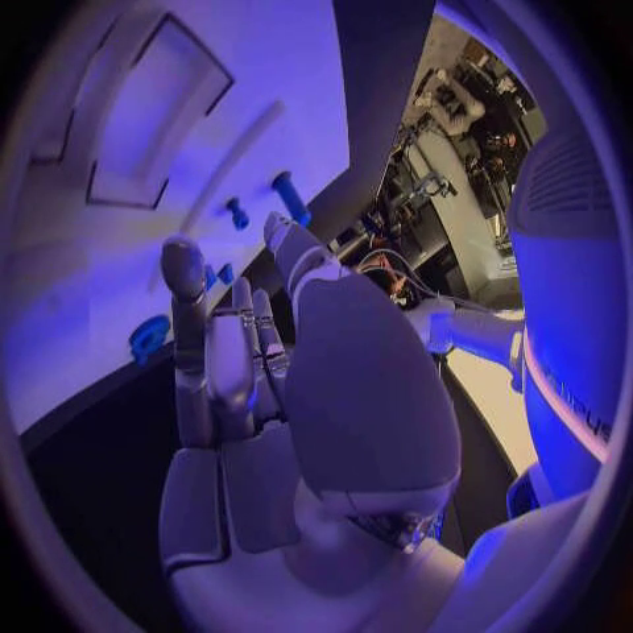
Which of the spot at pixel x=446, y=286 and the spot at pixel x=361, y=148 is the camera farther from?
spot at pixel x=446, y=286
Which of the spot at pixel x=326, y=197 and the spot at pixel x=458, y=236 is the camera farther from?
spot at pixel x=458, y=236
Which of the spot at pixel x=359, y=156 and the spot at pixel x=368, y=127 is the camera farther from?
spot at pixel x=359, y=156
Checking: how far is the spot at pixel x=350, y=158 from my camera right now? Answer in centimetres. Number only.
20.7
